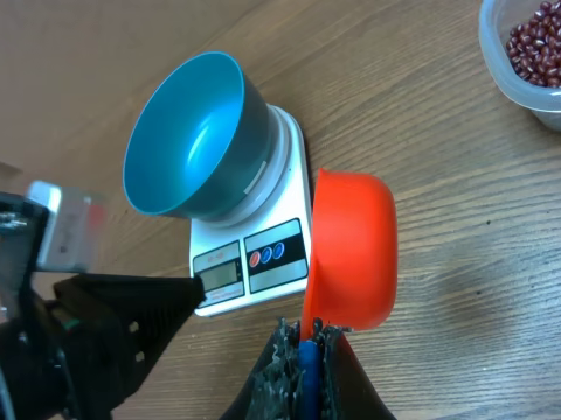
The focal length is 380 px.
Prompt: Estimate the orange-red scoop's real width, not how big it looks in the image. Answer in centimetres. Return JSON.
Response: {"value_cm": 2.9}

Prompt: Measure the straight-line distance from the blue bowl at (199, 146) to the orange-red scoop at (352, 284). Answer in centimetres. Return JSON.
Response: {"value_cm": 35.2}

Prompt: Can u tell how long the orange-red scoop is
Answer in centimetres. Return JSON.
Response: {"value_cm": 5.3}

Prompt: Hey, which is nearer the camera, the orange-red scoop or the blue bowl? Return JSON.
Response: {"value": "orange-red scoop"}

Prompt: depth from camera for the white scale
Answer in centimetres. Return JSON.
Response: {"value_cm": 36.9}

